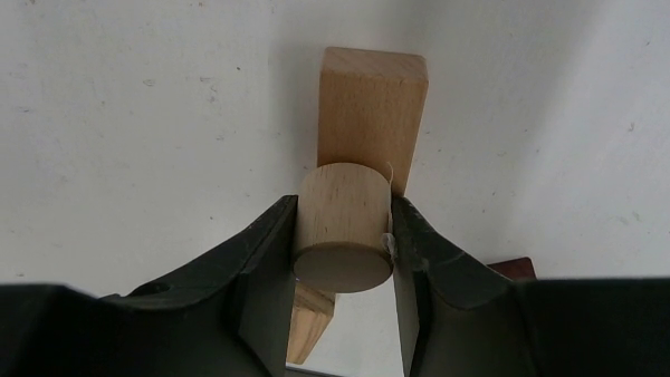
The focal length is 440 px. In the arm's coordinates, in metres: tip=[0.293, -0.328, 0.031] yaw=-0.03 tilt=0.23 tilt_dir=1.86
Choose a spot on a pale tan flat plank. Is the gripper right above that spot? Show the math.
Pale tan flat plank: at (372, 102)
Spot straight below the gripper: (343, 205)
Error right in the picture ≈ 0.010 m
Error up in the picture ≈ 0.041 m
Picture right, in the arm's axes = (cos(yaw), sin(yaw)) = (cos(-0.03), sin(-0.03)) = (1.000, -0.030)
Picture up, in the arm's axes = (-sin(yaw), cos(yaw)) = (0.030, 1.000)
Move = error right × picture right + error up × picture up = 0.010 × (1.000, -0.030) + 0.041 × (0.030, 1.000) = (0.011, 0.041) m
Target = tip + move = (0.293, -0.328) + (0.011, 0.041) = (0.304, -0.287) m
Distance to move = √(0.011² + 0.041²) = 0.042 m
Lined up (within 0.02 m)? 0.042 ≥ 0.02, so no
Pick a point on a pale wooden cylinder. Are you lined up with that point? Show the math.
Pale wooden cylinder: at (342, 258)
Spot straight below the gripper: (343, 205)
Error right in the picture ≈ 0.004 m
Error up in the picture ≈ 0.008 m (measured parallel to the ground, though from here the point appears below the landing spot)
Picture right, in the arm's axes = (cos(yaw), sin(yaw)) = (cos(-0.03), sin(-0.03)) = (1.000, -0.030)
Picture up, in the arm's axes = (-sin(yaw), cos(yaw)) = (0.030, 1.000)
Move = error right × picture right + error up × picture up = 0.004 × (1.000, -0.030) + 0.008 × (0.030, 1.000) = (0.004, 0.008) m
Target = tip + move = (0.293, -0.328) + (0.004, 0.008) = (0.297, -0.320) m
Distance to move = √(0.004² + 0.008²) = 0.009 m
Lined up (within 0.02 m)? 0.009 < 0.02, so yes
